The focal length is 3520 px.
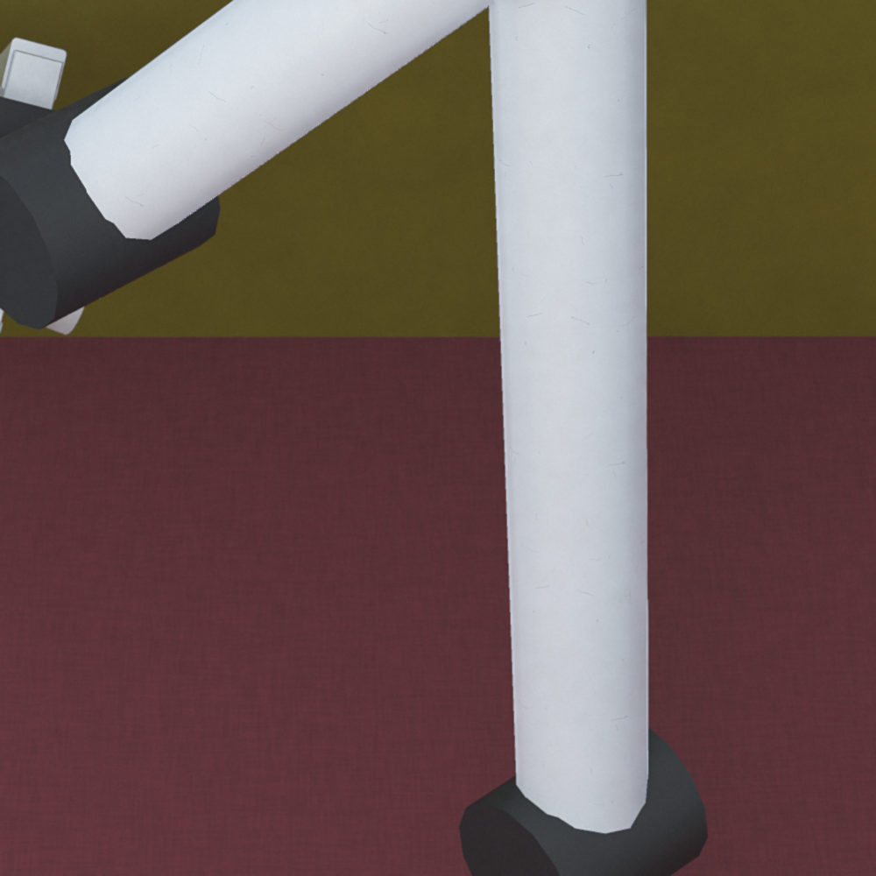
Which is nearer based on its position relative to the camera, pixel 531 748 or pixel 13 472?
pixel 531 748

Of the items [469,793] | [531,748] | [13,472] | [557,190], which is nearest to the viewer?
[557,190]

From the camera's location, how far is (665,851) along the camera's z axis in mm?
1280

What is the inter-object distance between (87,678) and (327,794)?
0.124 m

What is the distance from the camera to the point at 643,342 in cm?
114.1

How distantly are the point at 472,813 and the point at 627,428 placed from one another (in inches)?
7.70

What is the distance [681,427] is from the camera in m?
1.656

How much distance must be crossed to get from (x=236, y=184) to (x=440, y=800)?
32.2 cm

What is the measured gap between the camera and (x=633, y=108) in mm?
1079

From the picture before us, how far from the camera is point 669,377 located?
1.681 m

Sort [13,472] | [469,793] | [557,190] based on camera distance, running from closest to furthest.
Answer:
[557,190] → [469,793] → [13,472]

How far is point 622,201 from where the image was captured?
1.095 meters

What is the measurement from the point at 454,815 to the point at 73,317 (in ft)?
0.859

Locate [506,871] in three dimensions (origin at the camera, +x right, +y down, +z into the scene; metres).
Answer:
(0.025, 0.157, 1.280)

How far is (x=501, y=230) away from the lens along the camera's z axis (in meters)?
1.116

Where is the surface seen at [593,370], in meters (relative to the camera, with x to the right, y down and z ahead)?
(0.050, -0.022, 1.131)

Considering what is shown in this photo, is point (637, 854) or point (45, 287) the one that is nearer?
point (45, 287)

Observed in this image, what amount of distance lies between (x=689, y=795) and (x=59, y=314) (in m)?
0.305

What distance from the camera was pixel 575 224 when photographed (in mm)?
1094

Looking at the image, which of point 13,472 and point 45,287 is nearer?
point 45,287

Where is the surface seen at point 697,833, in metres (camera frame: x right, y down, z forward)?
(0.095, 0.145, 1.289)

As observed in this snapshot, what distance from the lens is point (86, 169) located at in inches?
44.79

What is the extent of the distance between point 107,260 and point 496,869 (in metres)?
0.287
